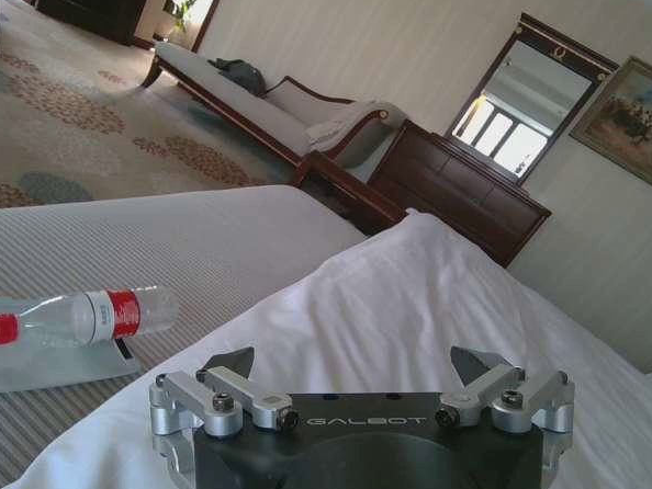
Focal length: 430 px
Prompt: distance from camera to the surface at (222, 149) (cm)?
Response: 312.8

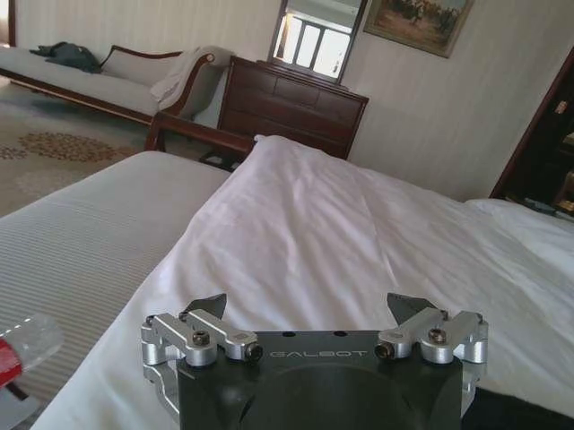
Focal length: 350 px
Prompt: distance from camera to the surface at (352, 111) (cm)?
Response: 288.0

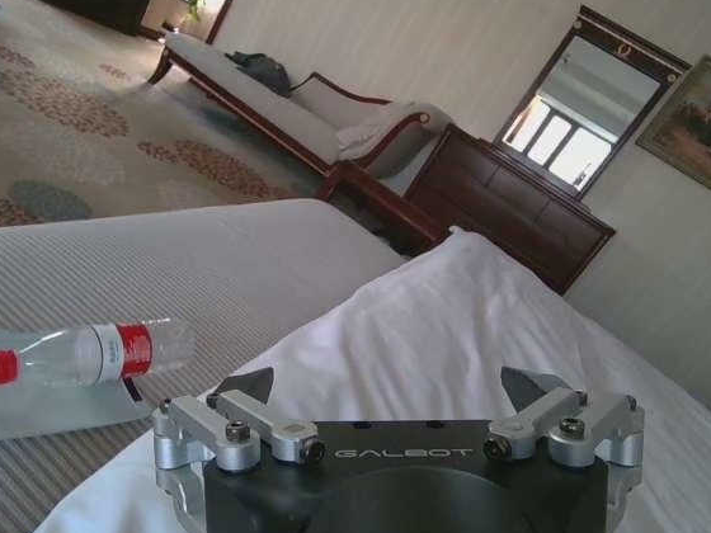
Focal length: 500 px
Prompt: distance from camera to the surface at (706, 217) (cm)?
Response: 303.0

